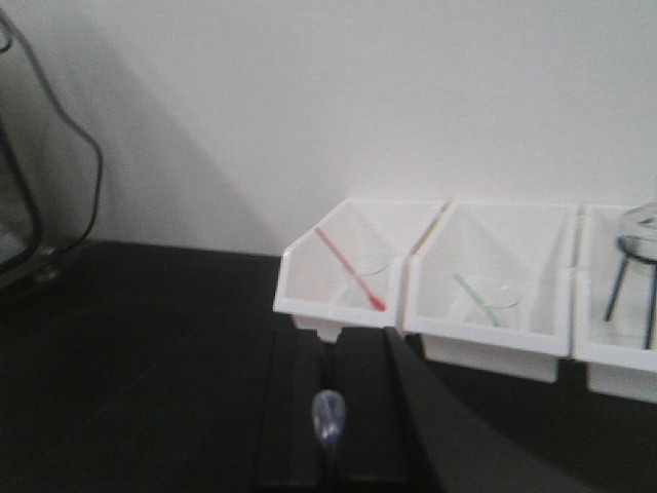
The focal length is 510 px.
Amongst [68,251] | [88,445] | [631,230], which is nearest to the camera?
[631,230]

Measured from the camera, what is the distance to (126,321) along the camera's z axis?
2.411 ft

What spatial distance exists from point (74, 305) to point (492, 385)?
646mm

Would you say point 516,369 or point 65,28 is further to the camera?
point 65,28

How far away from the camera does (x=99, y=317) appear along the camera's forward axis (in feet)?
2.494

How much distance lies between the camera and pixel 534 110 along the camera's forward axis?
0.595m

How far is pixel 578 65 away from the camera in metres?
0.557

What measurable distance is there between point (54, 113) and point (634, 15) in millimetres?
930

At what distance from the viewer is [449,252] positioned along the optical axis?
2.023ft

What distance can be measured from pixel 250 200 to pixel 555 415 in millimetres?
558

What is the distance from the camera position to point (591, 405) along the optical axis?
0.464 meters

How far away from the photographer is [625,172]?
1.905 ft

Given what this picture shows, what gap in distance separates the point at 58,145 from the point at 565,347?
95.6cm

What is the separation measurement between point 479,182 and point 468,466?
625 millimetres

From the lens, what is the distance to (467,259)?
0.674 meters

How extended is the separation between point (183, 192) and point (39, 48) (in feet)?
1.194

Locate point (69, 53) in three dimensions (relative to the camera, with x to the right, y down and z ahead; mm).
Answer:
(-452, -307, 888)

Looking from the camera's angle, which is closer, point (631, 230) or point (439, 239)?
point (631, 230)

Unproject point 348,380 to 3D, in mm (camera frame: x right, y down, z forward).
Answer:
(4, 29, 97)

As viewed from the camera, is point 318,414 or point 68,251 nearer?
point 318,414

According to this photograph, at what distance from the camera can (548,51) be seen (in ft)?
1.852

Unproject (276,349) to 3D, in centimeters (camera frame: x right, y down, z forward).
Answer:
(-1.1, 2.5, 10.8)

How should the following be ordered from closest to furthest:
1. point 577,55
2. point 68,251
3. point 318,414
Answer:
point 318,414, point 577,55, point 68,251
